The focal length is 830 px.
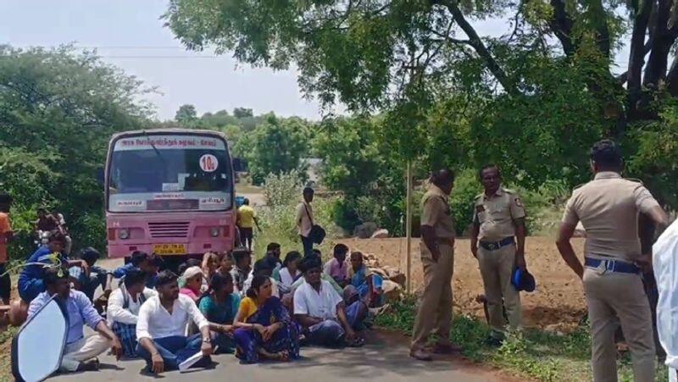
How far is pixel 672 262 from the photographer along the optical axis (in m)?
3.97

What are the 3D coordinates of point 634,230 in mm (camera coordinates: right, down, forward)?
(1967, 265, 5496)

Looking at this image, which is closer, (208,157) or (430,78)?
(430,78)

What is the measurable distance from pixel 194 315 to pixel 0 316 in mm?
3609

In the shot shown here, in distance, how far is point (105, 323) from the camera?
7.84 m

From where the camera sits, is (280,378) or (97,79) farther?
(97,79)

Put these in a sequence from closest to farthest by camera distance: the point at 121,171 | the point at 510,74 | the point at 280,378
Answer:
the point at 280,378
the point at 510,74
the point at 121,171

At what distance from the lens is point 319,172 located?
3067 centimetres

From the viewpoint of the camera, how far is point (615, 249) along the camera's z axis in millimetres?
5496

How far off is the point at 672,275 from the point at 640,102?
5542mm

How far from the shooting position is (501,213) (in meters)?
8.12

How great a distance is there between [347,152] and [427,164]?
55.4 ft

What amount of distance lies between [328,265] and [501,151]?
9.53 ft

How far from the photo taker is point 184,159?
13.3m

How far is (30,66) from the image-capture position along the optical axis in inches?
997

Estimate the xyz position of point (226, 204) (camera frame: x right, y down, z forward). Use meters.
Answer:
(-1.81, 0.22, 13.30)

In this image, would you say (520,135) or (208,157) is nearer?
(520,135)

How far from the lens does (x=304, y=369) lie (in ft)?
25.1

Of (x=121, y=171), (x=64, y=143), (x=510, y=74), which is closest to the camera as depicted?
(x=510, y=74)

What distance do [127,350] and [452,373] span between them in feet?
10.7

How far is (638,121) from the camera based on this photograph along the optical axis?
8766 mm

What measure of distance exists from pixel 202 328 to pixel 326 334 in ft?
4.72

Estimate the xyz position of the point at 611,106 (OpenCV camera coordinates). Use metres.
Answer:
(2.91, -0.90, 8.80)
